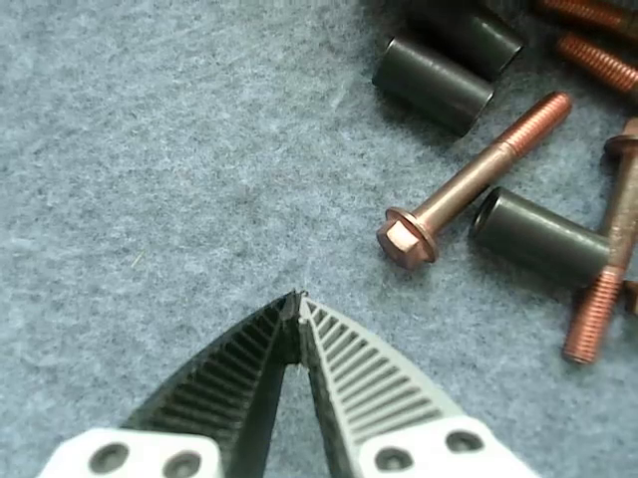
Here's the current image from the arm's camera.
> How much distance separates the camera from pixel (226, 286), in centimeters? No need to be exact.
It's about 14 cm away.
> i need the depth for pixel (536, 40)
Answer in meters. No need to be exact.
Approximately 0.15 m.
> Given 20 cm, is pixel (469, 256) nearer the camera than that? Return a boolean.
true
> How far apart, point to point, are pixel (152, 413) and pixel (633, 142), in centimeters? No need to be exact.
~15 cm
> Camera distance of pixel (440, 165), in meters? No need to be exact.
I'd estimate 0.14 m.
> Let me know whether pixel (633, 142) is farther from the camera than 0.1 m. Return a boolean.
true
